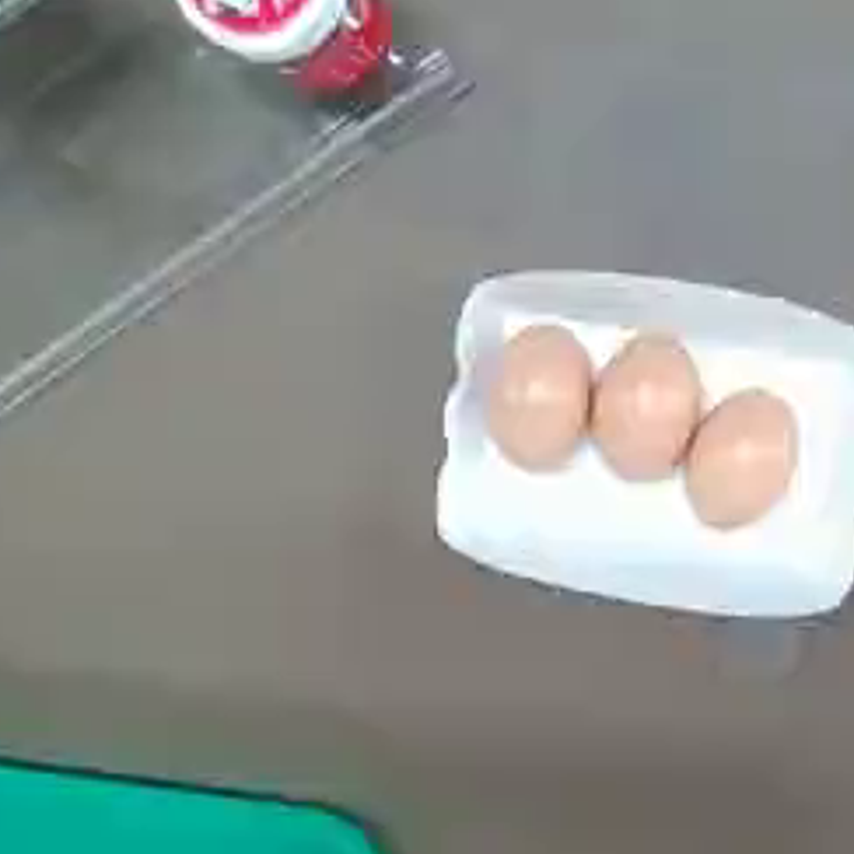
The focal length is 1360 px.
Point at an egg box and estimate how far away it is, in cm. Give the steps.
Pixel: (572, 526)
Edge pixels: (634, 598), (686, 284)
Apparent size = √((686 − 634)² + (598 − 284)²) = 318 px
Actual size ≈ 12.9 cm
Distance = focal length × actual size / apparent size = 1360 × 12.9 / 318 = 55.2 cm
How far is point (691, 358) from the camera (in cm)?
54.9
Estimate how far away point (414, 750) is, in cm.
60.4
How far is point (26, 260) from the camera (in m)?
0.56
